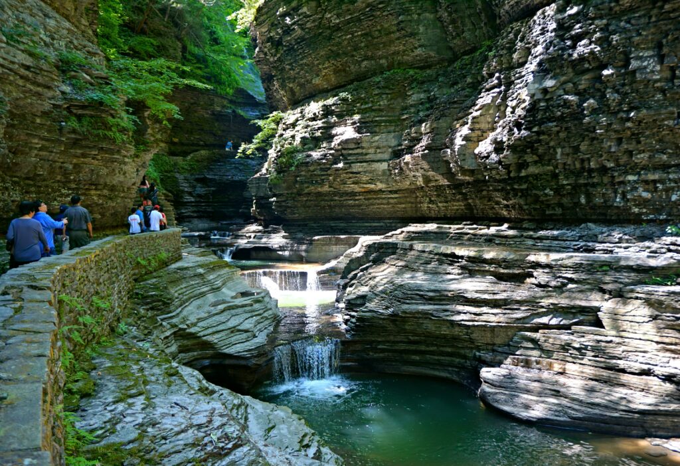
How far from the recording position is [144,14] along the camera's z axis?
22.9 m

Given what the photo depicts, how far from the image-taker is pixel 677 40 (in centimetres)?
1054

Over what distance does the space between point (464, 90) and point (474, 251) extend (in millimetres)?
8201

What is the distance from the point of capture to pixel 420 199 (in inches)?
776

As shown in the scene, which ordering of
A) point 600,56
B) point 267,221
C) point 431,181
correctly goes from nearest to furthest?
point 600,56
point 431,181
point 267,221

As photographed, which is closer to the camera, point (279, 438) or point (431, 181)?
point (279, 438)

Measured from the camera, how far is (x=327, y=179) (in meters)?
21.9

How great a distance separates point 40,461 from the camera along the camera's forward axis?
7.71 feet

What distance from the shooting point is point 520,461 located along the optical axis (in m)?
7.76

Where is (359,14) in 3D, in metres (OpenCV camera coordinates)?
(0.94, -10.41, 20.12)

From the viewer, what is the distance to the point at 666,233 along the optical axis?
11.0 m

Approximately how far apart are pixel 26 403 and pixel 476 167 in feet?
48.9

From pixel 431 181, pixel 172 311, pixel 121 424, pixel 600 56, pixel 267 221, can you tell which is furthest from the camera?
pixel 267 221

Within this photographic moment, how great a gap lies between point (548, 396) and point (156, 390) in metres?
7.84

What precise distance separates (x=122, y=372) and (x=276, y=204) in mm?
19600

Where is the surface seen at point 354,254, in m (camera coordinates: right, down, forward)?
(0.59, 0.85, 16.52)

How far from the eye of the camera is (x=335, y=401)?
10305 mm

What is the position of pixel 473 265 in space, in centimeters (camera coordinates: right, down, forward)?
(367, 90, 1155)

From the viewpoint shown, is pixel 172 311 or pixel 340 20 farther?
pixel 340 20

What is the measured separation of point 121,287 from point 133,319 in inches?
27.3

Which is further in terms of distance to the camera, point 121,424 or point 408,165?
point 408,165

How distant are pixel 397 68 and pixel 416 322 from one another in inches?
537

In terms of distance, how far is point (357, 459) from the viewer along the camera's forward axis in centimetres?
790
